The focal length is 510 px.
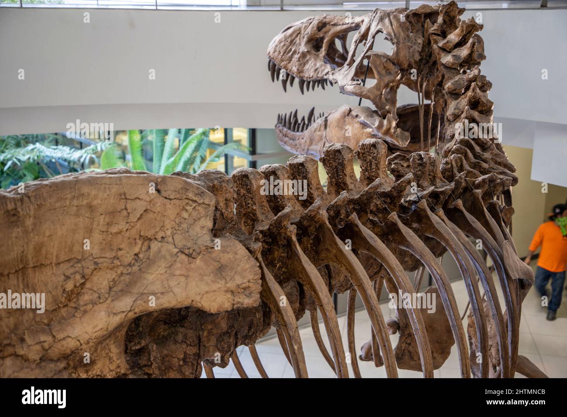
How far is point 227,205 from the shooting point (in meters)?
1.96

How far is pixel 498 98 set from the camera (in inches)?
221

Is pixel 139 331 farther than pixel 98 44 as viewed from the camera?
No

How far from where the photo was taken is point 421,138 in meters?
3.58

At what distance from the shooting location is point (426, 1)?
22.3ft

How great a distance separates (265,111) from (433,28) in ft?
13.0

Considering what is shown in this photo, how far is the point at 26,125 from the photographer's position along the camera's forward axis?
6.37 meters

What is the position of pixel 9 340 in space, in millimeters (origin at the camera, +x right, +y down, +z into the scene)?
(-766, 368, 1438)

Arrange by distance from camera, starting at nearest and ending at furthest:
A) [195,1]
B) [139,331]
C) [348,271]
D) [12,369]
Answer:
[12,369] < [139,331] < [348,271] < [195,1]

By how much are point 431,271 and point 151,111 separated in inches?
218

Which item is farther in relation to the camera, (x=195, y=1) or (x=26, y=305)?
(x=195, y=1)

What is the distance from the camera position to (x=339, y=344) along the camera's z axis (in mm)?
1872

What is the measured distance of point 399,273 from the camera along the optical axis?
6.89 ft

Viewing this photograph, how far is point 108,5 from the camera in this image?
6.55m

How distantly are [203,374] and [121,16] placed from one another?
14.5ft

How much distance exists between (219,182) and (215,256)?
0.96 ft

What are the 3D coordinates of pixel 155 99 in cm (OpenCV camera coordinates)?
(-164, -139, 657)

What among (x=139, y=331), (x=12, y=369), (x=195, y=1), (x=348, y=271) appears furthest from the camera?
(x=195, y=1)

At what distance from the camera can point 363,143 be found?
2506 mm

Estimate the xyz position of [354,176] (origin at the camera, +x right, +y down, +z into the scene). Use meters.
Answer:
(0.34, -0.15, 2.44)

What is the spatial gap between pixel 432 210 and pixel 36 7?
5482mm

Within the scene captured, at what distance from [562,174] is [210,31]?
14.5ft

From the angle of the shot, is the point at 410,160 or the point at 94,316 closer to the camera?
the point at 94,316
